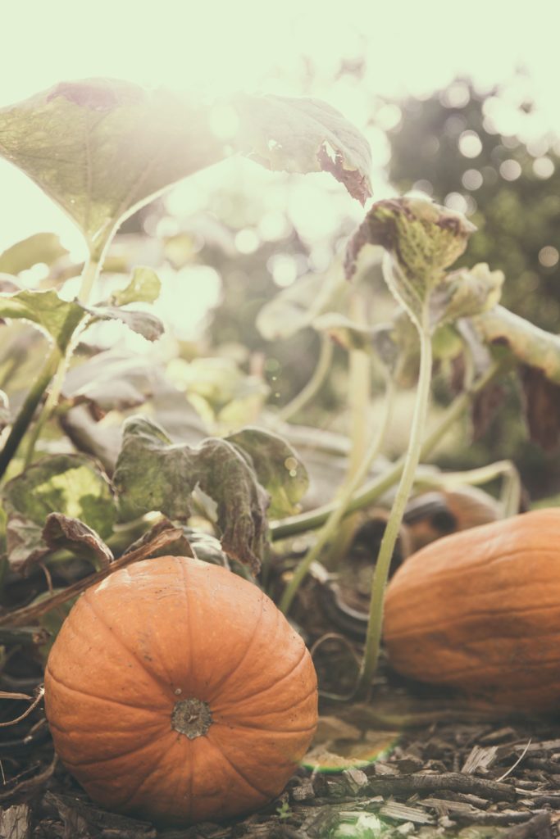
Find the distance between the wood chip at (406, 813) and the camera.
90 cm
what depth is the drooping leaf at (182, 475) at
96 cm
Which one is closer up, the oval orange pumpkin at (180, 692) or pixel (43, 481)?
the oval orange pumpkin at (180, 692)
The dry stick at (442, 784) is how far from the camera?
94 cm
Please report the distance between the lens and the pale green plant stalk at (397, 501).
104 cm
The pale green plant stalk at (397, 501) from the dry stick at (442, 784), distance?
24 cm
